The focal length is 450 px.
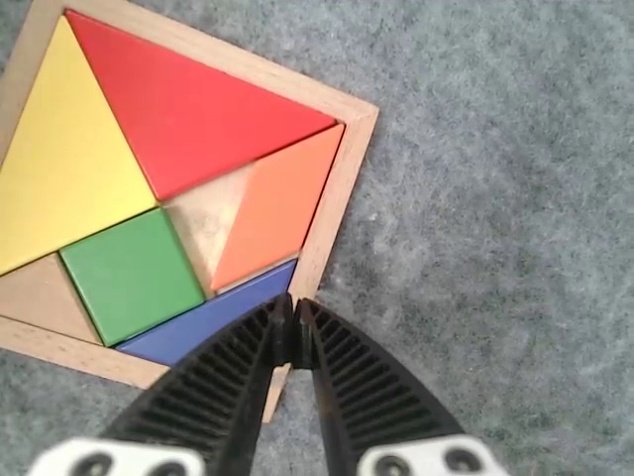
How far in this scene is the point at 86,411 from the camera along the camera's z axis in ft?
0.51

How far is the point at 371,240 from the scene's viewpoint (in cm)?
17.2

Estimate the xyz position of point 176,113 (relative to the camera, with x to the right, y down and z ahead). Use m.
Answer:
(-0.051, -0.042, 0.152)

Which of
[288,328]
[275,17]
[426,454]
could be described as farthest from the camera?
[275,17]

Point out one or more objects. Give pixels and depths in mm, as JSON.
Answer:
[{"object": "yellow triangle", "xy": [64, 178], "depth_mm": 146}, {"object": "green square", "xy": [130, 273], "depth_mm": 150}, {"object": "red triangle", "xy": [189, 110], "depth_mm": 153}]

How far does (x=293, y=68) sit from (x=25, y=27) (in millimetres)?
89

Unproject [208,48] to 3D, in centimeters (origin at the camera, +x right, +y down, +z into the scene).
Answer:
(-4.1, -6.5, 15.4)

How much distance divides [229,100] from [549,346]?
0.16m

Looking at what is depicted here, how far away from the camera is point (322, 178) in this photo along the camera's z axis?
0.16 m

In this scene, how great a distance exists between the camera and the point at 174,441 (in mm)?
78

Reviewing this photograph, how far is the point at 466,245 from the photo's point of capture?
0.18m

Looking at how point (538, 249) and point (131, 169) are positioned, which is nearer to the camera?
point (131, 169)

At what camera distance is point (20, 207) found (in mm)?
144

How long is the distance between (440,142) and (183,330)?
11.9 centimetres

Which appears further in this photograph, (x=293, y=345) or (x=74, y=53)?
(x=74, y=53)

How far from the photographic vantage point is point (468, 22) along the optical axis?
179 mm

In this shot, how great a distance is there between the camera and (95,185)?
0.15 m

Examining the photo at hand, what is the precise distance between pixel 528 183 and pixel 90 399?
0.605 ft
